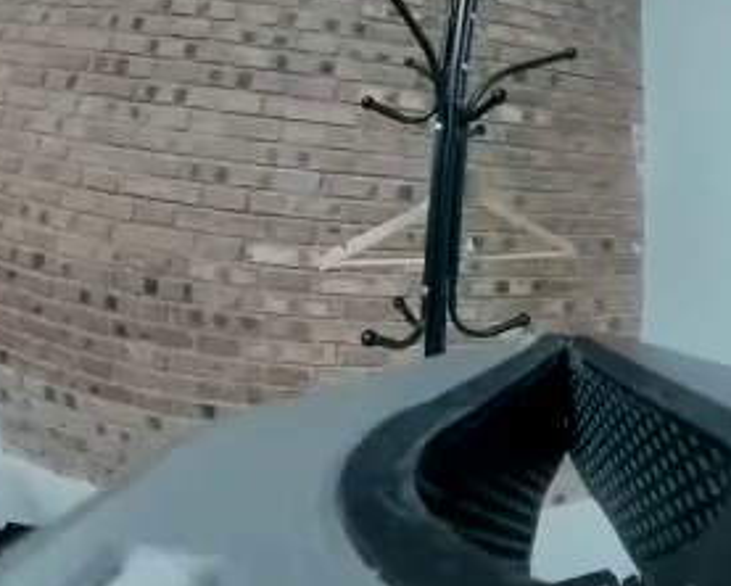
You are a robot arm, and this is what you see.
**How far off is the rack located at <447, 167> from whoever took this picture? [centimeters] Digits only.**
55.3

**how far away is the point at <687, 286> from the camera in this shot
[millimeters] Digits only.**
783

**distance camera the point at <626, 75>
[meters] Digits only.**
0.851

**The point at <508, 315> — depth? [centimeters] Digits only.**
101.1

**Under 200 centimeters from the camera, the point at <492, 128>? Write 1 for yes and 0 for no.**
1

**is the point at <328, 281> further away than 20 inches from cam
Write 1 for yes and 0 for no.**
1

